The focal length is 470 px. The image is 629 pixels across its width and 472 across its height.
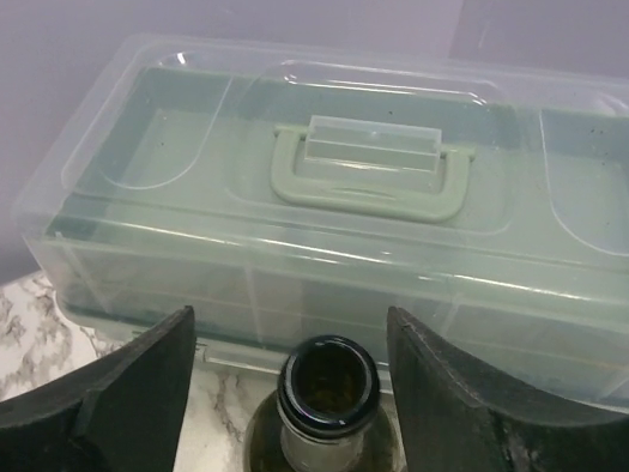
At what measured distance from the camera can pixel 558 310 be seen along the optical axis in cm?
23.9

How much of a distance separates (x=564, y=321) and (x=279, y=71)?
0.781 ft

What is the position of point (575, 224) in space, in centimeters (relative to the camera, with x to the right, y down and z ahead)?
(14.1, -0.6, 25.4)

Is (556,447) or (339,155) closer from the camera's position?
(556,447)

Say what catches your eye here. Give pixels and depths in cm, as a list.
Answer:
- plastic box [366, 242]: 24.8 cm
- wine bottle [327, 387]: 13.0 cm

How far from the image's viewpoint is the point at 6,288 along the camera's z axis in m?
0.475

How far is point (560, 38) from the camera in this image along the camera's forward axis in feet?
1.495

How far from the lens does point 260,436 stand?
20.6cm

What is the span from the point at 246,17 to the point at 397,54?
0.664 ft

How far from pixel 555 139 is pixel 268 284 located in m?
0.197

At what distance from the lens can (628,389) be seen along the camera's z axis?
285mm

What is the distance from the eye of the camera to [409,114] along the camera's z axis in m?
0.306

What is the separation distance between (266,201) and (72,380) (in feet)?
0.600

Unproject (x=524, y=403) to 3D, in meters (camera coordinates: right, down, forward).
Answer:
(0.033, 0.026, 0.072)

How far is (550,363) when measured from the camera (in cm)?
27.7

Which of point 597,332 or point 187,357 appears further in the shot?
point 597,332

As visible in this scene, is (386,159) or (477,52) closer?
(386,159)

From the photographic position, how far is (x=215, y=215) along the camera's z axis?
0.851 feet
